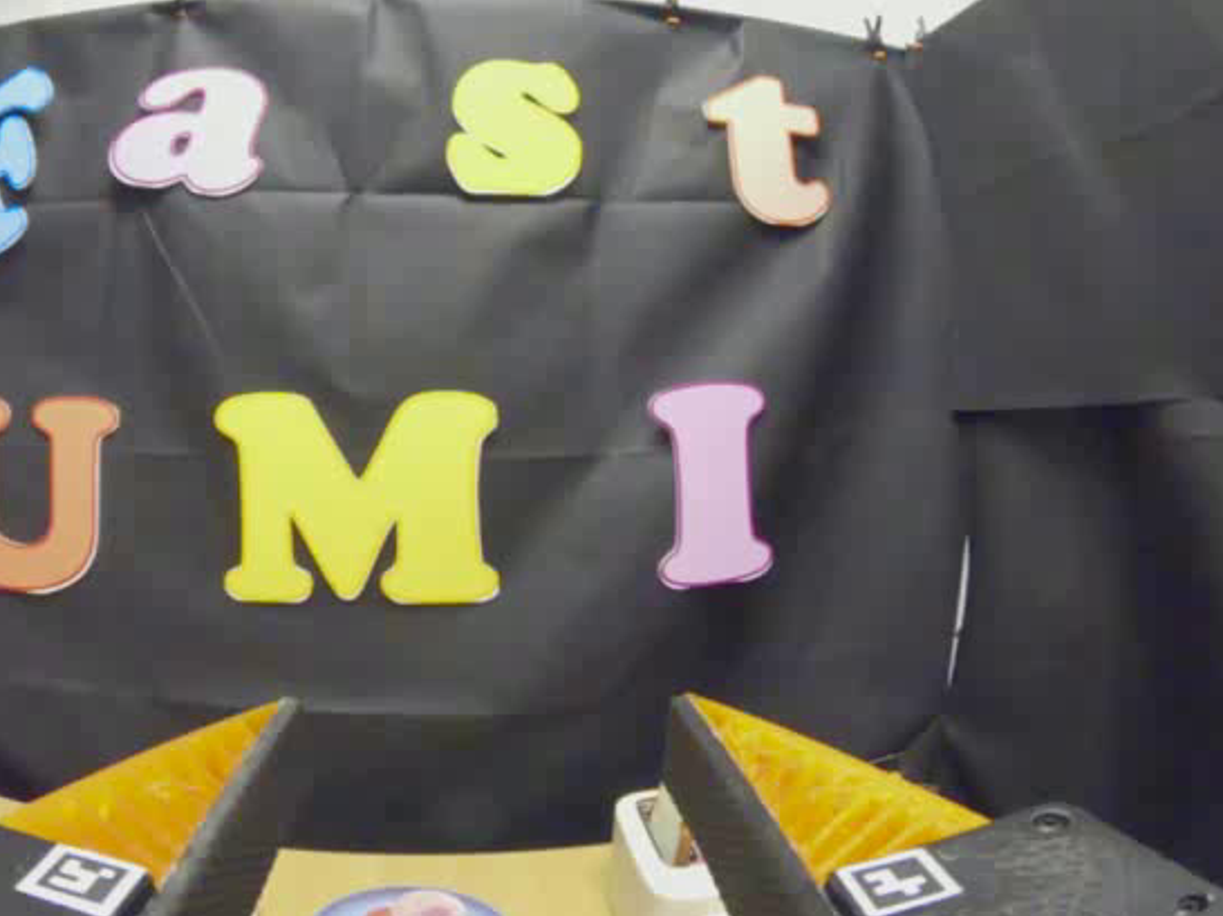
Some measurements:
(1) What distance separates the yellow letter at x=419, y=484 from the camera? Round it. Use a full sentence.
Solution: In camera coordinates, the yellow letter at x=419, y=484 has a depth of 0.91 meters.
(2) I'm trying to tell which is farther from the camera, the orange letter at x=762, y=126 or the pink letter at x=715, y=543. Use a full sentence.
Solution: Given the orange letter at x=762, y=126 and the pink letter at x=715, y=543, the farther one from the lens is the orange letter.
